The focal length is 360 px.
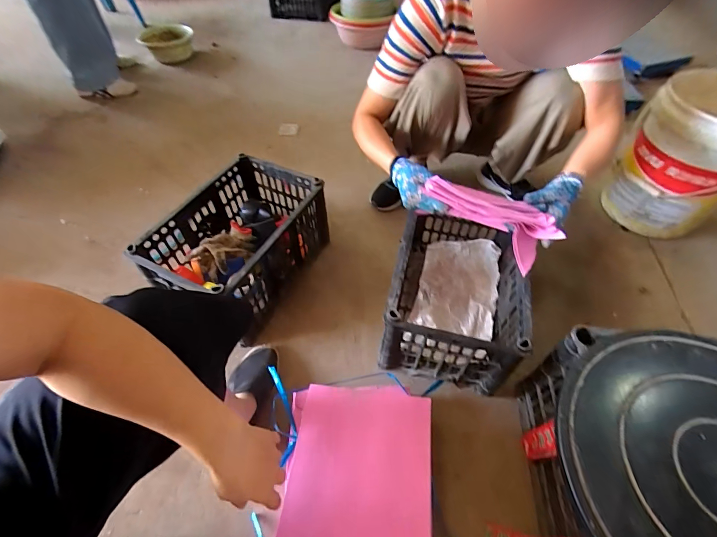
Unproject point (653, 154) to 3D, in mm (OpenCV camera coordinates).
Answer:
(789, -306, 957)

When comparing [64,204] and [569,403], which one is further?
[64,204]

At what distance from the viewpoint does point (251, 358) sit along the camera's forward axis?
79.3 cm

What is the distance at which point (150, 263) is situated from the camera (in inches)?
29.21

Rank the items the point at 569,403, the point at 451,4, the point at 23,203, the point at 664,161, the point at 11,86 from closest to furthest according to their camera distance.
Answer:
the point at 569,403 < the point at 451,4 < the point at 664,161 < the point at 23,203 < the point at 11,86

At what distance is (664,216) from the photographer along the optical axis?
100.9 centimetres

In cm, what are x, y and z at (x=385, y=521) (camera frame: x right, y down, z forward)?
(4.4, 41.5, 58.5)

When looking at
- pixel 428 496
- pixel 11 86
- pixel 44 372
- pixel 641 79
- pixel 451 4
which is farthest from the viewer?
pixel 11 86

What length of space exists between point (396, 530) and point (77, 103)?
2.085 m

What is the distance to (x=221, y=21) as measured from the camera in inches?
85.14

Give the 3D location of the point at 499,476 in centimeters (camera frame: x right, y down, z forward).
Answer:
(26.4, 38.9, 66.7)

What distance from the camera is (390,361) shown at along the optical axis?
782mm

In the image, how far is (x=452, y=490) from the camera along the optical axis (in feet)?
2.239

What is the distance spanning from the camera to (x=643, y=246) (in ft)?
3.490

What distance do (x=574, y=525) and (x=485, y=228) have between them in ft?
2.005

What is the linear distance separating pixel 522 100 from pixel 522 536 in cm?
85.9

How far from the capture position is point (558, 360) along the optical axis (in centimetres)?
62.1

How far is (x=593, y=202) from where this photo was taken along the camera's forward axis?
1.173m

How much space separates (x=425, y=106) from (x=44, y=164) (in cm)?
153.6

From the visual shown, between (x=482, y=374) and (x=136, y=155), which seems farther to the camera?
(x=136, y=155)

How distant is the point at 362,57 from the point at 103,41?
1256mm

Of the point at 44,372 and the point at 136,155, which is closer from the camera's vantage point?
the point at 44,372

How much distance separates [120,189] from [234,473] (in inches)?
53.16
